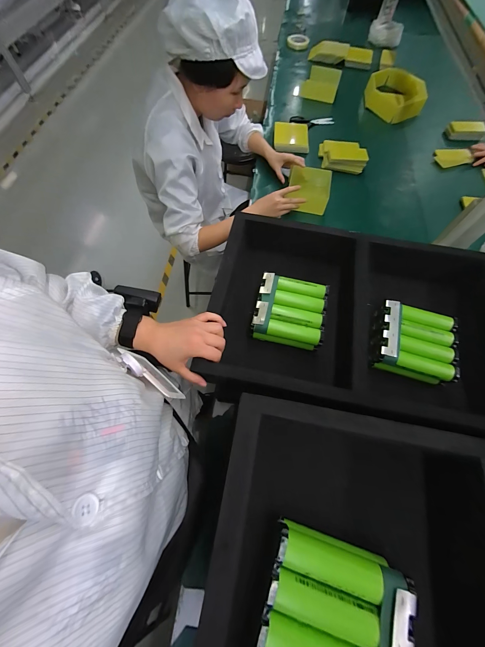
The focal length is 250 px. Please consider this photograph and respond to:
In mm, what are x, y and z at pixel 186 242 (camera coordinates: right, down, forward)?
(-174, -257, 804)

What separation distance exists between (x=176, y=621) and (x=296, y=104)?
1.760 meters

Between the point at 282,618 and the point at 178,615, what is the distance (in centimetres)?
37.1

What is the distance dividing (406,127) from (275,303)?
4.038ft

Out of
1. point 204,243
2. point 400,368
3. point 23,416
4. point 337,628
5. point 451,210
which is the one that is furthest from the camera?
point 451,210

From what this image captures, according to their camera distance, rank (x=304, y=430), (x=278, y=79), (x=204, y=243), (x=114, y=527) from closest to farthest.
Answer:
(x=114, y=527)
(x=304, y=430)
(x=204, y=243)
(x=278, y=79)

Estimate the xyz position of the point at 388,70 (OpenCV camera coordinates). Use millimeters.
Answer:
(734, -1271, 1220)

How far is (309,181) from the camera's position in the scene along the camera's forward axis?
915 mm

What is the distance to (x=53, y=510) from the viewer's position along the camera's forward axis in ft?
0.541

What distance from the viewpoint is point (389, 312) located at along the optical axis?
1.632ft

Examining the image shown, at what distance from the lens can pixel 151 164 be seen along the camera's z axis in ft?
2.433

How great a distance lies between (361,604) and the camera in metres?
0.251

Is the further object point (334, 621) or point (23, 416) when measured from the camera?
point (334, 621)

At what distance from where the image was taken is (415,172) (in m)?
1.014

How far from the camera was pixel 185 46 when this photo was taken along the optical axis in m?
0.594

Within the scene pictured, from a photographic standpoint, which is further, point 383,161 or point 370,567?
point 383,161

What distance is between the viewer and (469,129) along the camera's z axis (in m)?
1.025

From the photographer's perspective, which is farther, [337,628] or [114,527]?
[337,628]

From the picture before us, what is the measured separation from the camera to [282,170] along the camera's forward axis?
98.1 centimetres

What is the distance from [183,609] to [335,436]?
0.445 m

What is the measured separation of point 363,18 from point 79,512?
2.640m

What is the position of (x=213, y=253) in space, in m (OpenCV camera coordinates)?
(-0.117, -0.292, 1.055)
